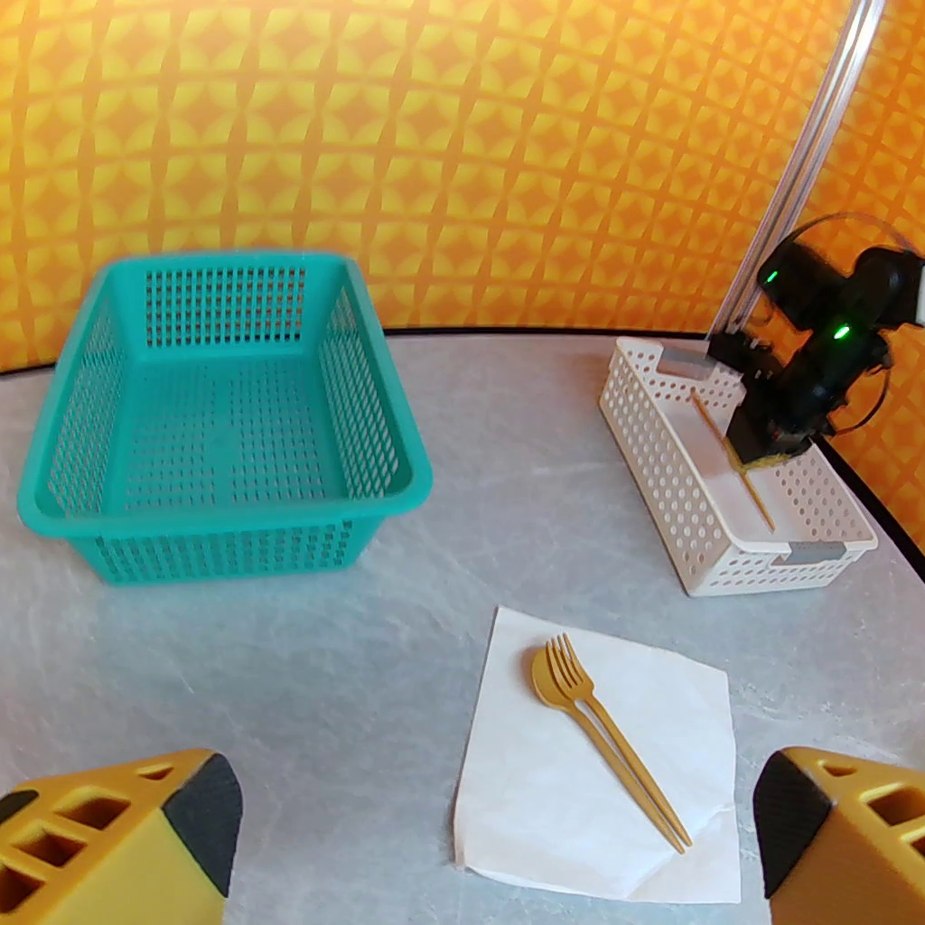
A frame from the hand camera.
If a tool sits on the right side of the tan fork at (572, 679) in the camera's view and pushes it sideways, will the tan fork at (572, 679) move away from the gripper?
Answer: No.
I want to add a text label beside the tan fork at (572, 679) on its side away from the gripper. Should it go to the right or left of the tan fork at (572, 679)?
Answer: Right.
